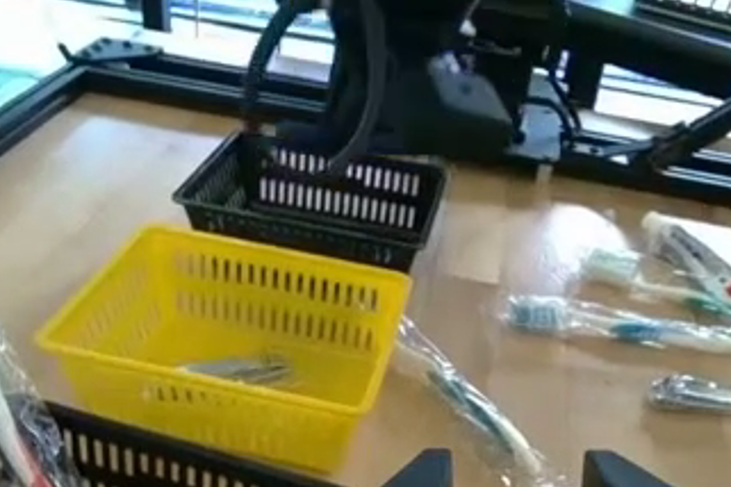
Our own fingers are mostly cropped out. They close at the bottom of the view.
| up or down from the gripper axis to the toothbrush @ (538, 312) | down |
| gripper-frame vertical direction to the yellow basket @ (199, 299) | down |
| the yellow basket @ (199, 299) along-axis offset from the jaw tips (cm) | 31 |
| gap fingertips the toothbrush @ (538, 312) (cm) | 37 |
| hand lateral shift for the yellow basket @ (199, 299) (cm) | 15 left |
